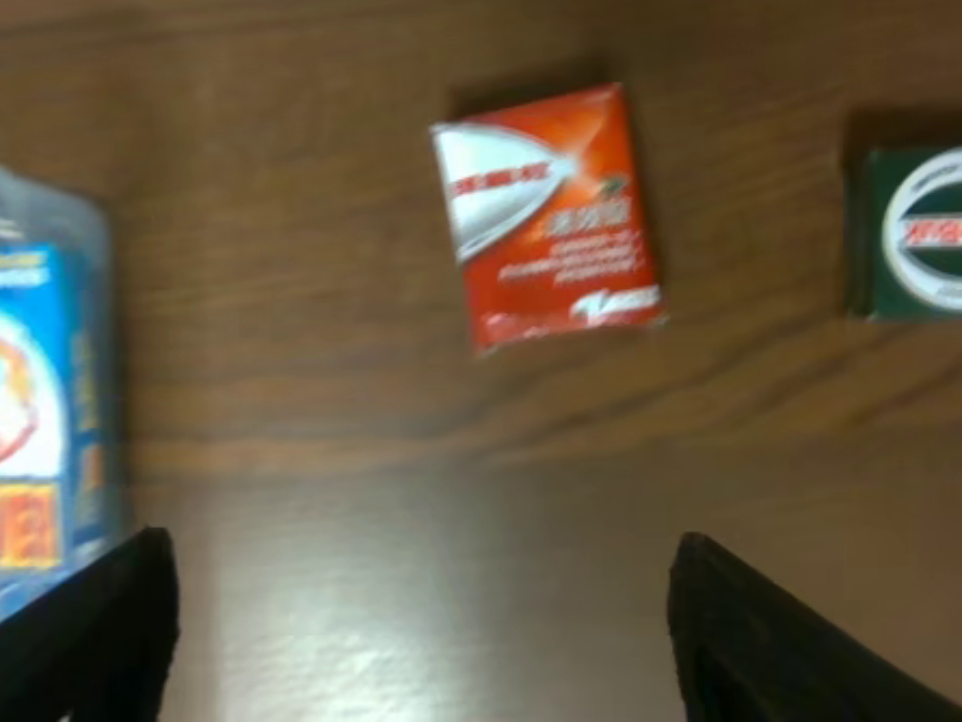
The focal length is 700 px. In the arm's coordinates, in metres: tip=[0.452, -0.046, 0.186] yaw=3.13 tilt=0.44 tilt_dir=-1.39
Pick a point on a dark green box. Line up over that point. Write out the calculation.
Dark green box: pixel (954, 223)
Where the gripper would land: (466, 414)
Gap right in the picture: about 0.171 m
Gap up in the picture: about 0.072 m
Picture right, in the arm's axes = (cos(yaw), sin(yaw)) = (cos(3.13), sin(3.13)) = (-1.000, 0.012)
Picture up, in the arm's axes = (-sin(yaw), cos(yaw)) = (-0.012, -1.000)
Move = gap right * picture right + gap up * picture up = 0.171 * (-1.000, 0.012) + 0.072 * (-0.012, -1.000) = (-0.172, -0.070) m
Goal = tip + move = (0.452, -0.046) + (-0.172, -0.070) = (0.280, -0.116) m
Length of the move = sqrt((-0.172)^2 + (-0.070)^2) = 0.186 m
Already lined up (within 0.02 m)? 0.186 >= 0.02, so no
